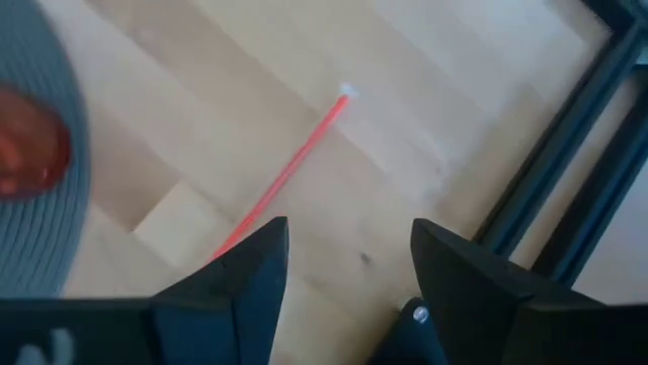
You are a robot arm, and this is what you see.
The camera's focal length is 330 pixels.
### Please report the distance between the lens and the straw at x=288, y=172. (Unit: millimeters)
~241 mm.

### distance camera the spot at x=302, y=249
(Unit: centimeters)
~23.7 cm.

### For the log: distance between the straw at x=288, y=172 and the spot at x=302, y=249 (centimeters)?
~5.7 cm.

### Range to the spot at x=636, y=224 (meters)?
~0.252 m.

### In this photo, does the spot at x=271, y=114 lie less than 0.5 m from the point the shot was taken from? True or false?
True.

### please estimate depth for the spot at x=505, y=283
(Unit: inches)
~2.5 in.

